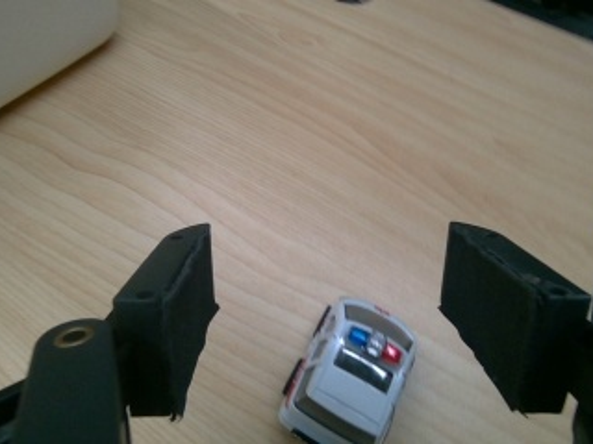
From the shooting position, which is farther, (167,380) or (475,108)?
(475,108)

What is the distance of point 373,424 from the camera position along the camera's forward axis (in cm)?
13.8

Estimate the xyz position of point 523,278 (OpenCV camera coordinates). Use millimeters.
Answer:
(42, 10, 74)

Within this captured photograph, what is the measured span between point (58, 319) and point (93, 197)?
2.62 inches

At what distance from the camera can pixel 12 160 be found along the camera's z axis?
0.713ft

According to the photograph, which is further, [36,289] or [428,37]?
[428,37]

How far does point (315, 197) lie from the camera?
231mm

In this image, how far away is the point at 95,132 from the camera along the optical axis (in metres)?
0.236

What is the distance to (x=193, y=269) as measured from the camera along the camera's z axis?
84 millimetres

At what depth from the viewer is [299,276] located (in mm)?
203

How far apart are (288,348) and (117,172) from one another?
133 millimetres

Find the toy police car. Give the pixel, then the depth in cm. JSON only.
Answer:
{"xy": [351, 380], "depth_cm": 14.1}

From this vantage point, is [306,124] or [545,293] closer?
[545,293]

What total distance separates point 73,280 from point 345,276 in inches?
5.14

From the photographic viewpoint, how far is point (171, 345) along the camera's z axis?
0.232 ft

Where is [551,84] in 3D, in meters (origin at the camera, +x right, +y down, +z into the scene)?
(0.207, -0.112, 0.327)

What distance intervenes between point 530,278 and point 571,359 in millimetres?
15

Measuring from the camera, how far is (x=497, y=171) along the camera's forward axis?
0.263 metres
